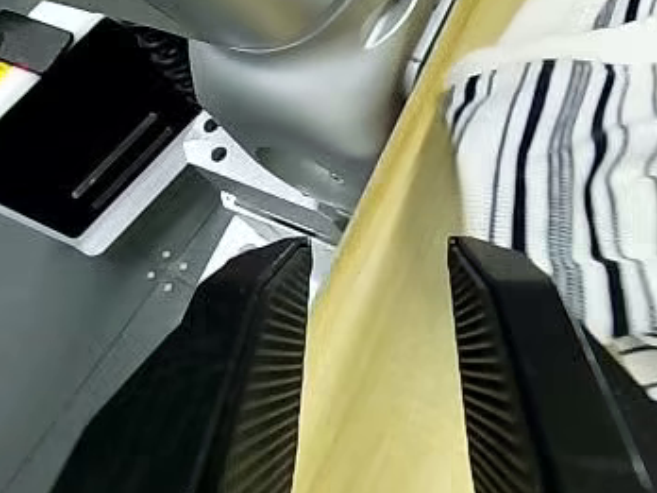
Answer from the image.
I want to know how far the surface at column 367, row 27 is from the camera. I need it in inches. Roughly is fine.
7 inches.

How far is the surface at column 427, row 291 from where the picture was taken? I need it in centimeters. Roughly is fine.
15 centimeters.

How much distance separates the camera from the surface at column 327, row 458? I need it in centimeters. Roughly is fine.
15 centimeters.

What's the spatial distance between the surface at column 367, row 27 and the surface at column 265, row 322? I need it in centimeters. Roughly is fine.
13 centimeters.

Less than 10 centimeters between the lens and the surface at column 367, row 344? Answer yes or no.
No.

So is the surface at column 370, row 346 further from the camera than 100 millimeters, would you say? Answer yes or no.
Yes.

